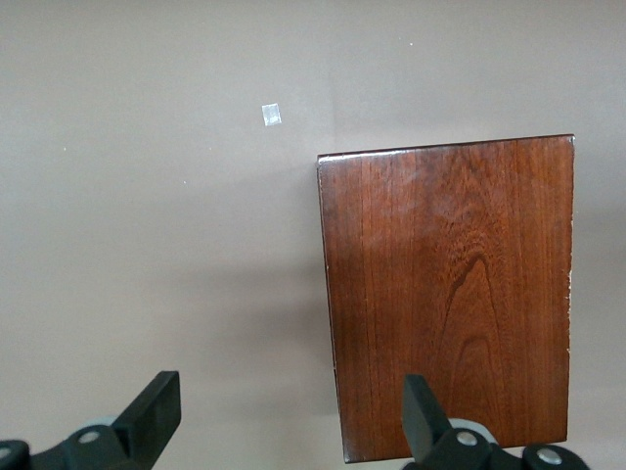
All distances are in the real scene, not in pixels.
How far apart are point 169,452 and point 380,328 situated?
48.7 centimetres

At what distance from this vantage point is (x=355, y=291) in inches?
15.40

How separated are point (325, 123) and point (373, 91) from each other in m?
0.085

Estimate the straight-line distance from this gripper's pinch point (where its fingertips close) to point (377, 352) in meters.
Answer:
0.257

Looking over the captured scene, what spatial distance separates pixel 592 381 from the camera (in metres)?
0.648

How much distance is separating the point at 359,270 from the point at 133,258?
388mm

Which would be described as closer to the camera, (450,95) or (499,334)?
(499,334)

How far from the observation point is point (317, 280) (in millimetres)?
604

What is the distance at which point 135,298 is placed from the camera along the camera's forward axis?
0.602 m

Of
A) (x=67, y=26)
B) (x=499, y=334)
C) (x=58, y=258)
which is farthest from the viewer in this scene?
(x=58, y=258)

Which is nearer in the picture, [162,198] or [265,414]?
[162,198]

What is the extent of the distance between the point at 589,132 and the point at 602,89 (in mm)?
64

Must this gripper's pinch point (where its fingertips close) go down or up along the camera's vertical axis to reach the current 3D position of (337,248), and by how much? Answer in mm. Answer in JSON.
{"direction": "up", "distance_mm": 53}

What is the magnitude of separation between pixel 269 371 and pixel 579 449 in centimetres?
56.9

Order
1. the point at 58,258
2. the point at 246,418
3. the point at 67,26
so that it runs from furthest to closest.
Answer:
the point at 246,418, the point at 58,258, the point at 67,26

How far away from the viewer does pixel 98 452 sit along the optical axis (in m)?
0.100

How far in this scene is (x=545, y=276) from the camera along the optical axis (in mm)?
395

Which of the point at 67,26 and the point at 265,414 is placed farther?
the point at 265,414

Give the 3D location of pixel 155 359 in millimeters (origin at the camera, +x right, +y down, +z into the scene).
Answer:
(-264, 198, 619)

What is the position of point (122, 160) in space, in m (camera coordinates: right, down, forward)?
(-0.291, -0.119, 0.567)

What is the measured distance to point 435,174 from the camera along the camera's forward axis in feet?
1.227

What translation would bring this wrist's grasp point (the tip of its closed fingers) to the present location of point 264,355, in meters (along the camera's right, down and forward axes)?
(-0.074, 0.129, 0.458)

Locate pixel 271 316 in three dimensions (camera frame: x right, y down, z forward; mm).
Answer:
(-72, 125, 612)

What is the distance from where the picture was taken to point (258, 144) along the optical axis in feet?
1.866

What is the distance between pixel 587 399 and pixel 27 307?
0.949 meters

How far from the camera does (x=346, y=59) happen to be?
0.552m

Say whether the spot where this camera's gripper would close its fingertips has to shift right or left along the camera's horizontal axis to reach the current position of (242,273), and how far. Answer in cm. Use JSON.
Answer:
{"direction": "left", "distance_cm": 10.6}
